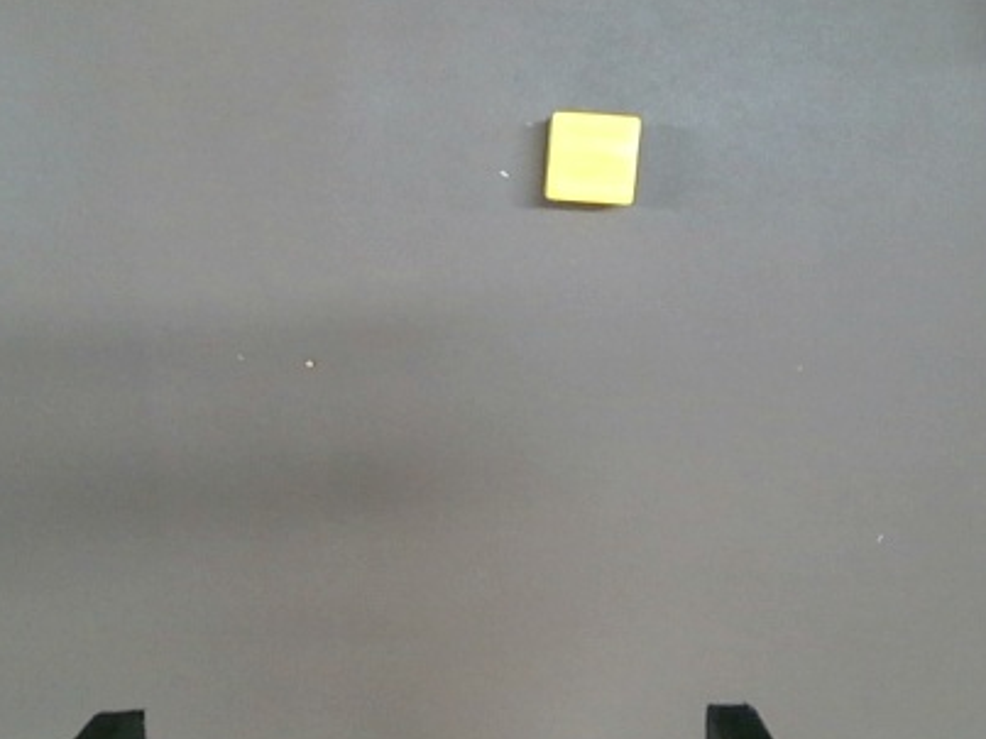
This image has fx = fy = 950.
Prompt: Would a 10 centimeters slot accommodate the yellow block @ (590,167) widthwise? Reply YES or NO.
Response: YES

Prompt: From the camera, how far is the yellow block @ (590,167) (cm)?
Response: approximately 53.9 centimeters

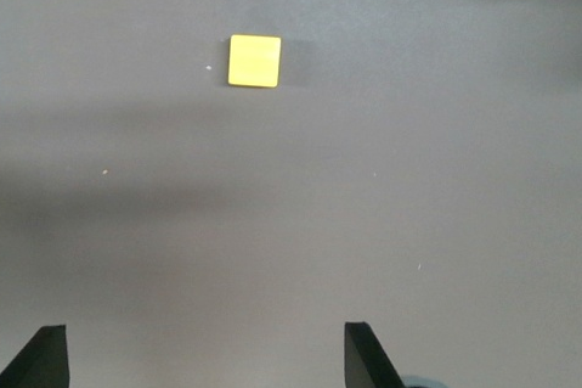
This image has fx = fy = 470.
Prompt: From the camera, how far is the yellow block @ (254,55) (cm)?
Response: approximately 47.3 centimeters

